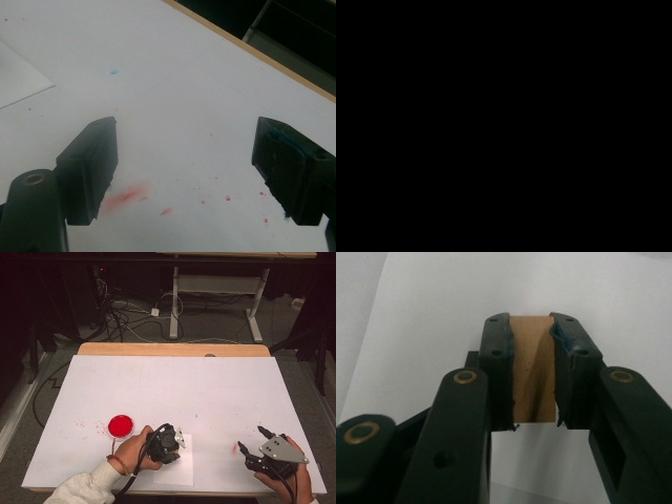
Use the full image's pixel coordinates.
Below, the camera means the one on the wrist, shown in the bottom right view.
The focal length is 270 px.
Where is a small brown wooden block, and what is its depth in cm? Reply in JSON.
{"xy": [533, 369], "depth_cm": 10.0}
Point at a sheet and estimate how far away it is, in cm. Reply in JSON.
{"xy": [637, 330], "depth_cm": 11.1}
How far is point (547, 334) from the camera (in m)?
0.100
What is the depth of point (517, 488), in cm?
10.9
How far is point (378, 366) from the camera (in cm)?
11.3
